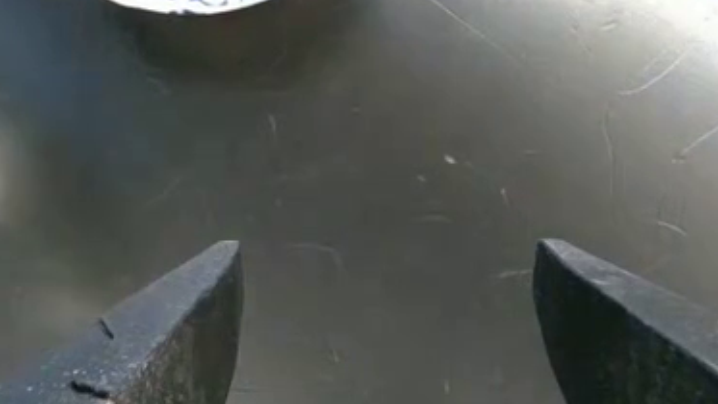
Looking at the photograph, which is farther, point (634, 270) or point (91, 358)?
point (634, 270)

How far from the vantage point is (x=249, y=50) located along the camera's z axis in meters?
0.361

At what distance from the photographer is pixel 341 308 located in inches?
11.53

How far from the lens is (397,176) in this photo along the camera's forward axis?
31.9 centimetres

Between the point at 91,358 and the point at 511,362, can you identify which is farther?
the point at 511,362

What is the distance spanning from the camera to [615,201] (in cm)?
30.4

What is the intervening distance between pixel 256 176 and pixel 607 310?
255 millimetres

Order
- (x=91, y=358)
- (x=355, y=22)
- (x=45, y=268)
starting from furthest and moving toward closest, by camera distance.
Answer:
(x=355, y=22)
(x=45, y=268)
(x=91, y=358)

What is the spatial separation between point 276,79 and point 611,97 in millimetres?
180

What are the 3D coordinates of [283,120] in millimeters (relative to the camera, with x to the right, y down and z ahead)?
(-41, -45, 339)

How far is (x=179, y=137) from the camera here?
1.114ft

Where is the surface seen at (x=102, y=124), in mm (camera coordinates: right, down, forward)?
(-144, -44, 348)

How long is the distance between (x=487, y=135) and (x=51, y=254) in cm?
23.2

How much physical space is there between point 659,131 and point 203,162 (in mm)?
235

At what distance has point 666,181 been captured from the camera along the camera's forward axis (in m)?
0.305

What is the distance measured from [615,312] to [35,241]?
310 mm

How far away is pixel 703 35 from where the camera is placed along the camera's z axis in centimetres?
33.8

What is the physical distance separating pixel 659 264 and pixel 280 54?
22.5cm

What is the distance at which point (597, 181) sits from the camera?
0.308 metres

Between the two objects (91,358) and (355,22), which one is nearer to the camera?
(91,358)

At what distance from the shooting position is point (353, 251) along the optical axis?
304 mm

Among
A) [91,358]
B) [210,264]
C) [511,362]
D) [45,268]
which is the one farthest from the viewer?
[45,268]

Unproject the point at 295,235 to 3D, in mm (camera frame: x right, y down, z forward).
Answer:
(-31, 16, 310)
